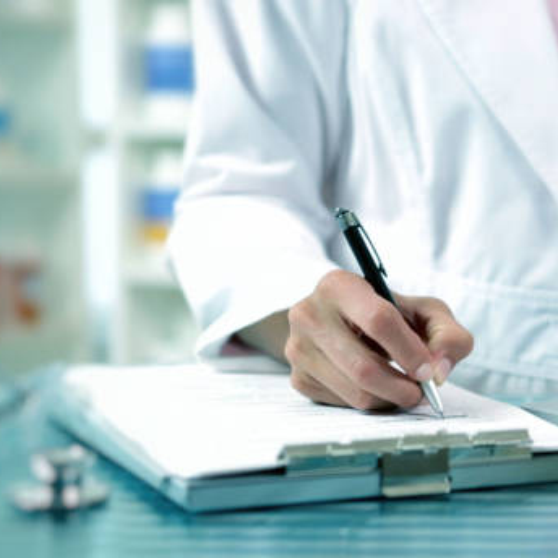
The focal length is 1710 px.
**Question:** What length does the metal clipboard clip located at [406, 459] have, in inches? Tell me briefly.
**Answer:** It measures roughly 5.0 inches.

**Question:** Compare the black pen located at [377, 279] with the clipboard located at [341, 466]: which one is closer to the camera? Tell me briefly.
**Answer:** The clipboard is the nearer one.

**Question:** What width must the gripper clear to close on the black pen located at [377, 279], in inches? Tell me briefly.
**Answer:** I'd estimate 0.4 inches.

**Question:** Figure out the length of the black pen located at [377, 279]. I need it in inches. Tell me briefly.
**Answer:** It's about 5.5 inches long.

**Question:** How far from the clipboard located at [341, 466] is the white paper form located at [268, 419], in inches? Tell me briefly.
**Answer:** Approximately 3.8 inches.

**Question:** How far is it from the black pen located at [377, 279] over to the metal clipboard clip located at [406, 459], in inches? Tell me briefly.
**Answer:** It comes to 6.7 inches.

